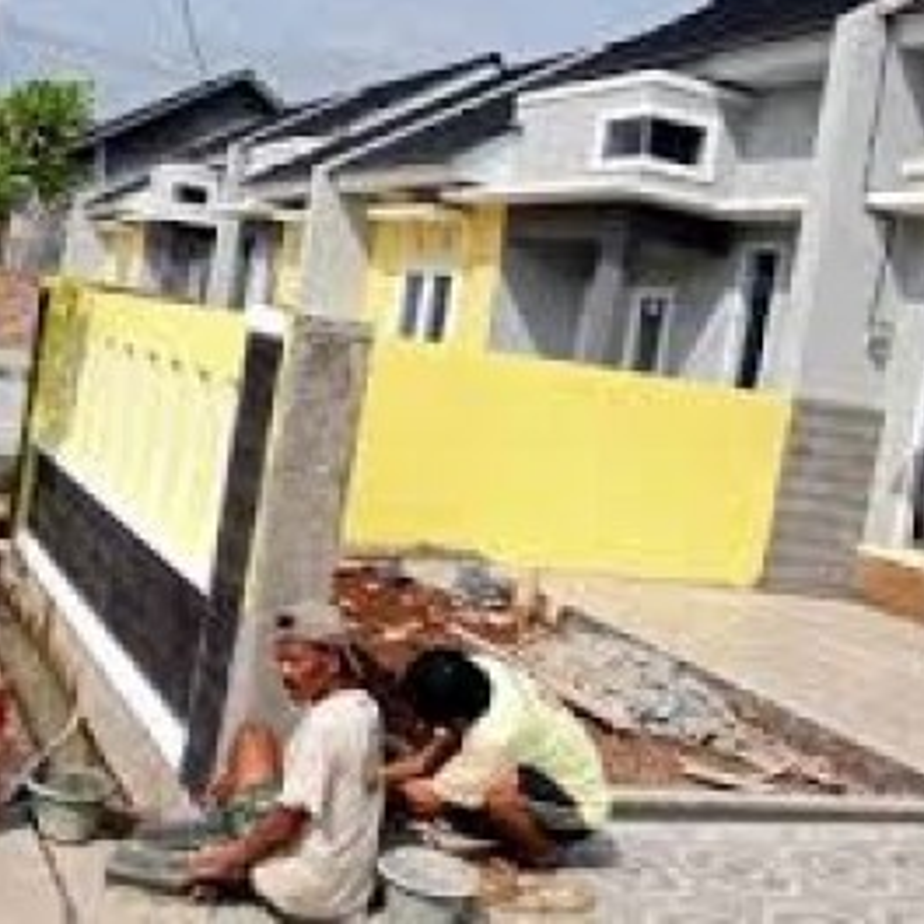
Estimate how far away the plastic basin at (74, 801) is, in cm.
673.0
